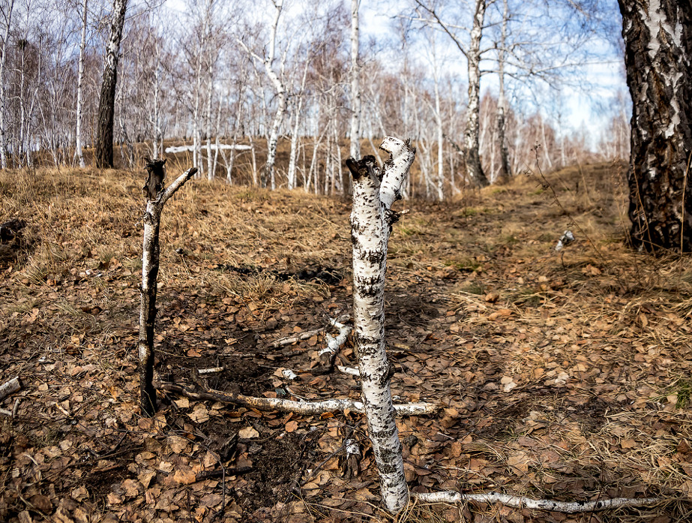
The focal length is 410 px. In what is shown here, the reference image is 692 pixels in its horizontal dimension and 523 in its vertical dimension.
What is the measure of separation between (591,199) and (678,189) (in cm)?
389

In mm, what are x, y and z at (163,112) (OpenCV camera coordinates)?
(-10100, -8261, 22647)

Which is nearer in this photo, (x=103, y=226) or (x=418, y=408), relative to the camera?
(x=418, y=408)

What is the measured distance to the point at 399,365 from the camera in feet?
10.0

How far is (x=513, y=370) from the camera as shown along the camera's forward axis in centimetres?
292

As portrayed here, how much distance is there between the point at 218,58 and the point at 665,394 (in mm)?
19760

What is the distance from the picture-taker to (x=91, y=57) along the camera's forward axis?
963cm

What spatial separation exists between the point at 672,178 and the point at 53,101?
12.1 m

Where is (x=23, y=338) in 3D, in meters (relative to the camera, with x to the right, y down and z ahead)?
(-2.41, 0.58, 3.02)

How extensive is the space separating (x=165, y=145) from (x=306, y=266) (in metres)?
24.5

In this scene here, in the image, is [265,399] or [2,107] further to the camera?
[2,107]

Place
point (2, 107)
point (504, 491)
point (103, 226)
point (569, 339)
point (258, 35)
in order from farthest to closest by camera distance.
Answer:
point (258, 35) → point (2, 107) → point (103, 226) → point (569, 339) → point (504, 491)

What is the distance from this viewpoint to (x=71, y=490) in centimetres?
191

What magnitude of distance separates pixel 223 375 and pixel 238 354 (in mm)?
273

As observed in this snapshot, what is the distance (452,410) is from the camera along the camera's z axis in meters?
2.53

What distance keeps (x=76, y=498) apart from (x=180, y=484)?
17.9 inches

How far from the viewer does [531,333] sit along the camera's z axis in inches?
131

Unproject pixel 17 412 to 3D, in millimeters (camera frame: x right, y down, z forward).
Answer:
(-1893, 870, 2316)

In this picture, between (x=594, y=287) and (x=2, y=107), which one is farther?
(x=2, y=107)

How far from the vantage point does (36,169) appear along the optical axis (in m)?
7.24

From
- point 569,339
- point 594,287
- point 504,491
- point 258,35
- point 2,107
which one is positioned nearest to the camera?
point 504,491

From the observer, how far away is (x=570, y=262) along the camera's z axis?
4230mm

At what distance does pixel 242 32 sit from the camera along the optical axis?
12830mm
